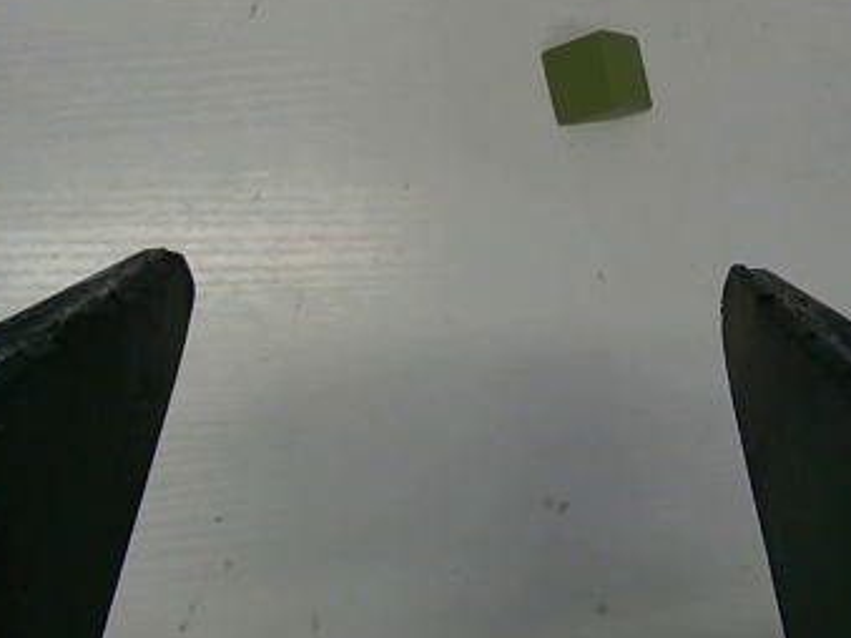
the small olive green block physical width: 3.7 centimetres
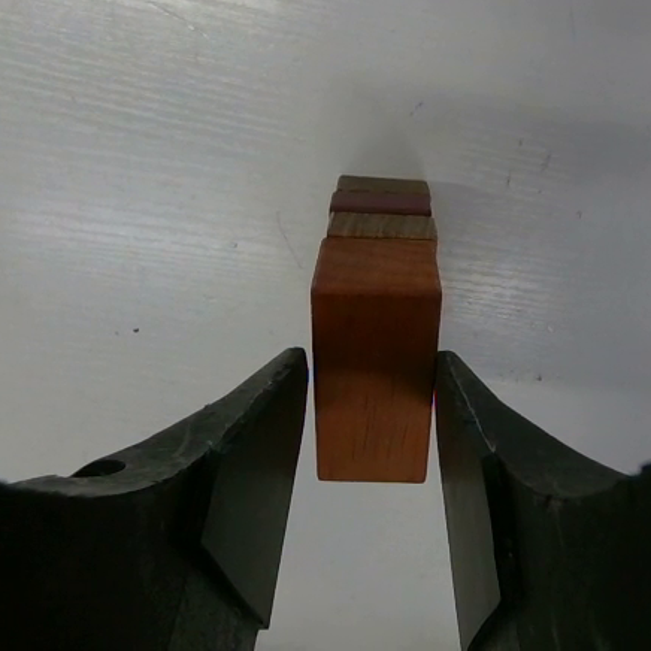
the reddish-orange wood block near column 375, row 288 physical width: 2.8 centimetres
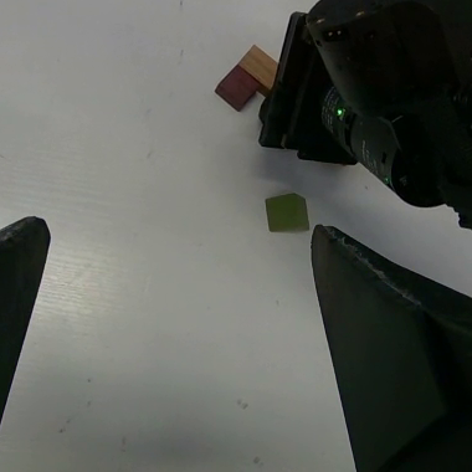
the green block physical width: 3.5 centimetres
